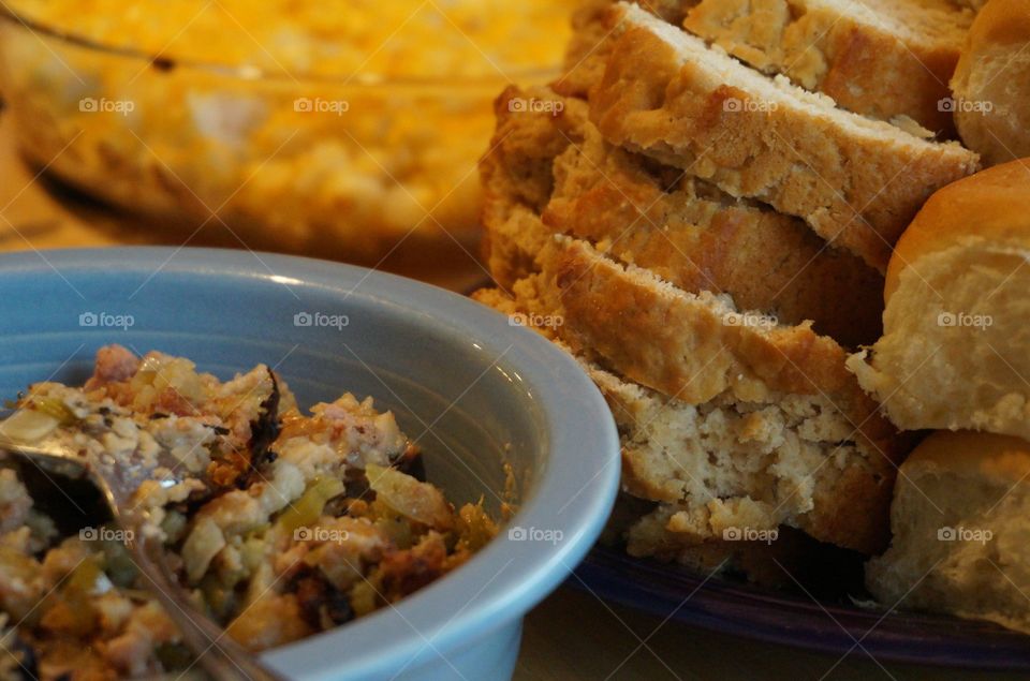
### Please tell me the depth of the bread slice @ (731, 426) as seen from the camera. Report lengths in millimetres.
355 mm

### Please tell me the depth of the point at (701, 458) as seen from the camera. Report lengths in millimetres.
356 mm

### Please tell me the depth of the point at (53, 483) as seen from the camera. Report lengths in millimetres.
297 mm

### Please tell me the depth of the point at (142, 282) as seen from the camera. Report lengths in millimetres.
350 mm

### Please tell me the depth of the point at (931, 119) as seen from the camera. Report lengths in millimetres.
379 mm

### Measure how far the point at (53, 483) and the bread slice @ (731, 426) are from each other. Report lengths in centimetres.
14 cm

